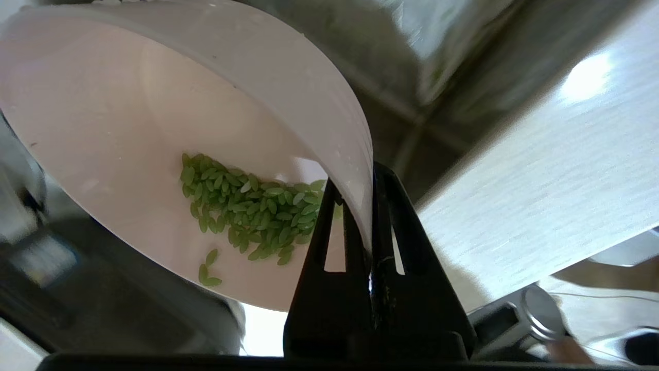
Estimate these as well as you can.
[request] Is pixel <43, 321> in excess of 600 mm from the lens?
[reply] No.
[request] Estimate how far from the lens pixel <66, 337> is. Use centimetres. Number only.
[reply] 38.5
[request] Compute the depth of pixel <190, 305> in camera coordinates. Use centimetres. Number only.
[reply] 46.5
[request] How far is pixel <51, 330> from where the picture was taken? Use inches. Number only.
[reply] 15.2
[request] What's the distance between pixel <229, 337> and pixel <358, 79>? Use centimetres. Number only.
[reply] 40.7
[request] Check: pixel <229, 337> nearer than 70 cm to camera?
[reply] Yes.
